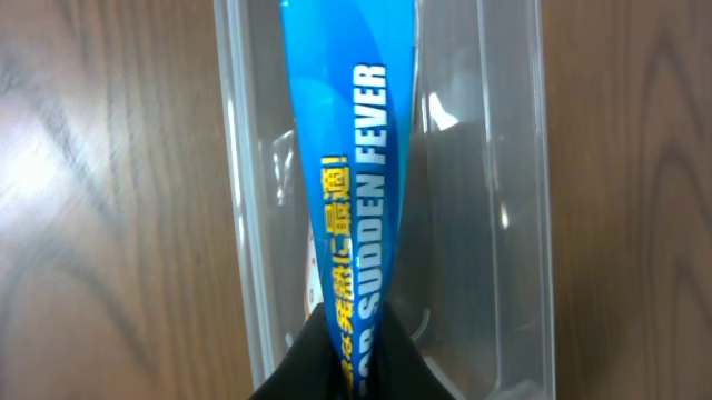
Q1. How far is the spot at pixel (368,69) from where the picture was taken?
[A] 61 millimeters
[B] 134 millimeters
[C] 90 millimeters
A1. A

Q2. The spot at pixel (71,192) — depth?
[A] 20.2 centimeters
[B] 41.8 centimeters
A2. A

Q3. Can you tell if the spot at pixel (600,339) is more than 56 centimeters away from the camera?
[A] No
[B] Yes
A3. A

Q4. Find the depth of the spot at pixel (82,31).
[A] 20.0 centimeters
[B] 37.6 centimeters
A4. A

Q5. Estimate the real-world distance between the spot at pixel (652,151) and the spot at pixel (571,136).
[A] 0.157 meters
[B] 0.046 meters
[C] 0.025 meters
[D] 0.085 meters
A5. D

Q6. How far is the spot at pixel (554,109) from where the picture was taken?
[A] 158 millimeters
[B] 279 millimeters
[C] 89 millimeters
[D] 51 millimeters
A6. B

